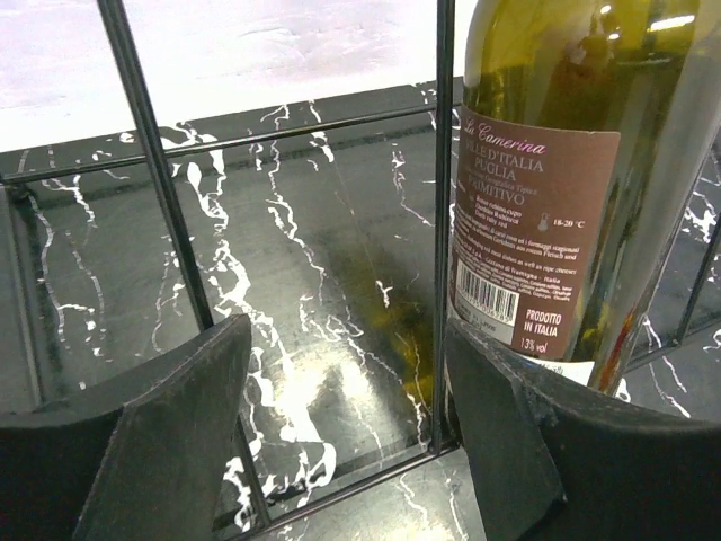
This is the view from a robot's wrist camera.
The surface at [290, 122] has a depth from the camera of 27 cm.
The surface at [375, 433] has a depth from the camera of 23 cm.
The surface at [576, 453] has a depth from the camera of 7 cm.
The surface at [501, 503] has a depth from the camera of 10 cm.
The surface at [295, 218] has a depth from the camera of 26 cm.
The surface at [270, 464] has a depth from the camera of 22 cm.
